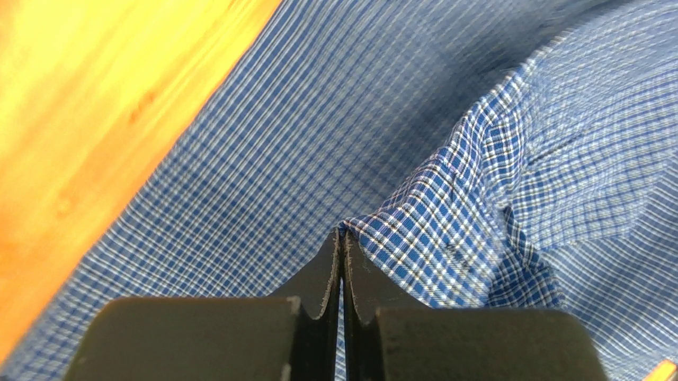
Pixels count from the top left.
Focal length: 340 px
How far is the surface at 353,273 from where the picture was taken?
=> 9.4 cm
Compute the norm of the vector from the surface at 98,264 to the surface at 25,256.
=> 4.3 cm
Estimate how far from the lens the surface at 145,94 is.
=> 21.0 cm
